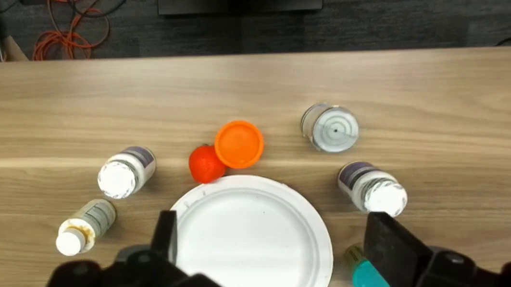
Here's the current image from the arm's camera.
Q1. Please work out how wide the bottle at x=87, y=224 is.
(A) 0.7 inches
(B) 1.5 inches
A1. (B)

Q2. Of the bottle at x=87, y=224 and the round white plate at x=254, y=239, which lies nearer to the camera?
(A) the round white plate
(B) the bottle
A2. (B)

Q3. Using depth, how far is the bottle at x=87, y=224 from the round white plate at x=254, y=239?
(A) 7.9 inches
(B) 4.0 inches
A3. (A)

